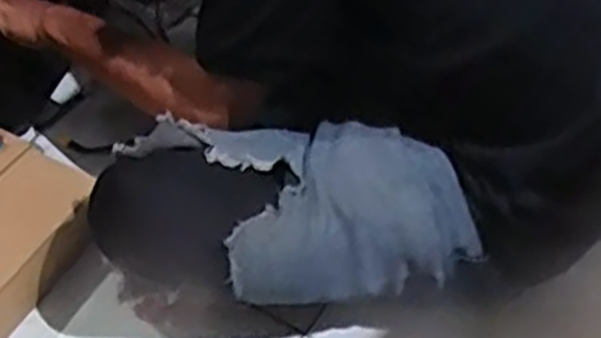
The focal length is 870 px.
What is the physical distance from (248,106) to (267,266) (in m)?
0.165

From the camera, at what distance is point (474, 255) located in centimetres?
80.4

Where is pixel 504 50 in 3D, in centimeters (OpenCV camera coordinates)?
(16.3, -9.6, 73.4)

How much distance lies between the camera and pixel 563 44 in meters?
0.731

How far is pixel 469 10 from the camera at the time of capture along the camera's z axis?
71.7 cm

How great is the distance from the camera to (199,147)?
0.735 metres

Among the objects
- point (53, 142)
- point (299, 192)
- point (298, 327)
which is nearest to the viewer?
point (299, 192)

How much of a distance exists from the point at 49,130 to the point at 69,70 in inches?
3.92

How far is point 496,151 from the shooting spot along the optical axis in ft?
2.598

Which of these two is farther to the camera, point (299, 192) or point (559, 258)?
point (559, 258)

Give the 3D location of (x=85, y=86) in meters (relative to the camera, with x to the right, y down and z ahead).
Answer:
(-0.274, -0.105, 1.084)

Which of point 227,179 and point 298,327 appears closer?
point 227,179

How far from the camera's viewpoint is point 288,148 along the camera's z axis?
759 mm

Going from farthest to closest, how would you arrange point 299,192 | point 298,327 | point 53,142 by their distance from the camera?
point 53,142
point 298,327
point 299,192

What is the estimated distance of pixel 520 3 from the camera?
707 millimetres

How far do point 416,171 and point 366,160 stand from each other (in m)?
0.046

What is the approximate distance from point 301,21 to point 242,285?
0.226 meters

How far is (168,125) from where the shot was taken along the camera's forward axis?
739mm

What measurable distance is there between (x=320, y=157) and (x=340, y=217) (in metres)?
0.065

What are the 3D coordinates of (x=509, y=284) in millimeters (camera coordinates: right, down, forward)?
(203, 114, 882)

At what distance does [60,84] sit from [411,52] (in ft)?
1.660

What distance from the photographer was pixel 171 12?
1.199m
